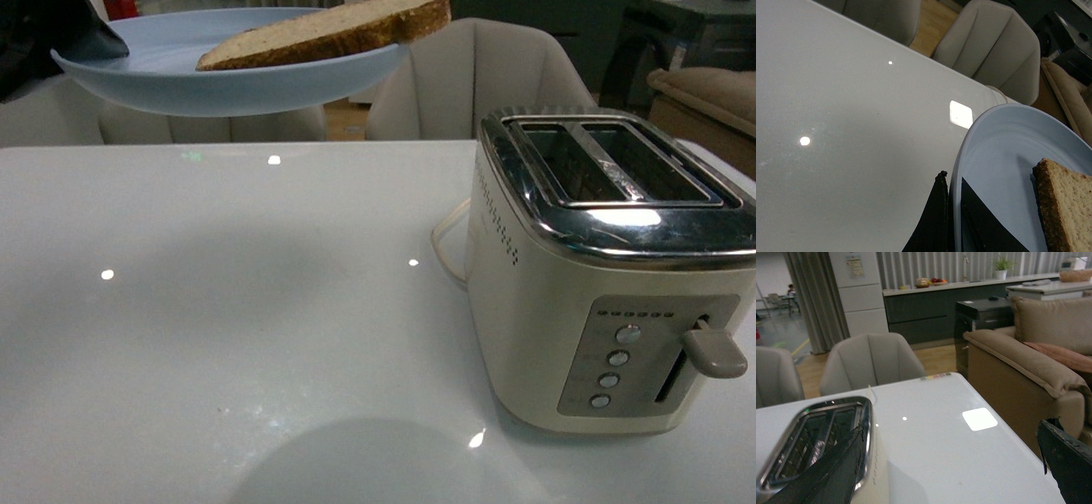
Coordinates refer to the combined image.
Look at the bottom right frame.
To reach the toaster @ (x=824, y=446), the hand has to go left.
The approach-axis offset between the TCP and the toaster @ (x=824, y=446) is 0.149 m.
